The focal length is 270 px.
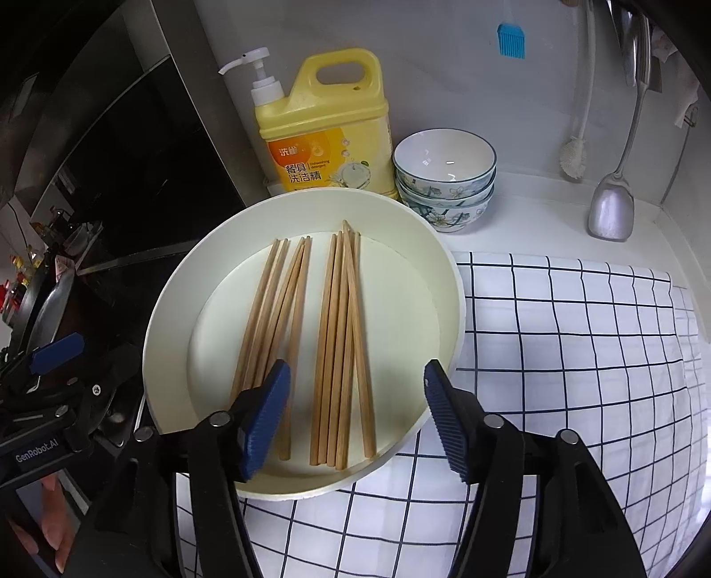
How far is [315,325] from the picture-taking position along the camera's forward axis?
251 millimetres

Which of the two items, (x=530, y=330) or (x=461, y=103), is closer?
(x=530, y=330)

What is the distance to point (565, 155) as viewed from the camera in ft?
0.849

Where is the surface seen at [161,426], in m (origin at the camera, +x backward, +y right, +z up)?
(-0.158, -0.154, -0.097)

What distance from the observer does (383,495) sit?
0.179 meters

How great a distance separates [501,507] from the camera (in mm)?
41

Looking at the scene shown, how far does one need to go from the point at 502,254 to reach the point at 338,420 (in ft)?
0.780

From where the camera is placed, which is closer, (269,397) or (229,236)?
(269,397)

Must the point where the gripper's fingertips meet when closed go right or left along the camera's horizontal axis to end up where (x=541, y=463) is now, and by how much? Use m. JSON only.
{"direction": "right", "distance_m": 0.055}

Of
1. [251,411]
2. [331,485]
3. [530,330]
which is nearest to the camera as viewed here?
[251,411]

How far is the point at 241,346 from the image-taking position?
24.9cm

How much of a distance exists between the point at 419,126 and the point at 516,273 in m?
0.219

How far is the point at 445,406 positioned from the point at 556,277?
254 millimetres

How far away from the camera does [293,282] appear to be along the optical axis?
0.278m

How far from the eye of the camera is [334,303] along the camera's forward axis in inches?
10.04

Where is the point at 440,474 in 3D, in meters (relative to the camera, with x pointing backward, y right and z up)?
(-0.180, 0.066, -0.136)

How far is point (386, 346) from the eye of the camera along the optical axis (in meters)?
0.228

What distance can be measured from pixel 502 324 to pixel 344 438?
180 mm

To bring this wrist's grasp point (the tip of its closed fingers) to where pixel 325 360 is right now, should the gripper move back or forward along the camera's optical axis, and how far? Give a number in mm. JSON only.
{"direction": "forward", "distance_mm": 97}

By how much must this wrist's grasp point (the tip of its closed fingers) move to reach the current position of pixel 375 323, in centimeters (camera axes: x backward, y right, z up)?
(-11.2, 1.5, 1.9)

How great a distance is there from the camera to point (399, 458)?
7.65 inches

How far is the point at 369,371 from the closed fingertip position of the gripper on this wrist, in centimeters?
9.2

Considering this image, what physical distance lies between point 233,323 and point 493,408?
0.266 m

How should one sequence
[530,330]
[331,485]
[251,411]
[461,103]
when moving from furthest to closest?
[461,103], [530,330], [331,485], [251,411]

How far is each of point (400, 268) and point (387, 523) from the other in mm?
235

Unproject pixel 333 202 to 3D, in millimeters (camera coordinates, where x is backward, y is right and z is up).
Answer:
(-282, -26, 109)
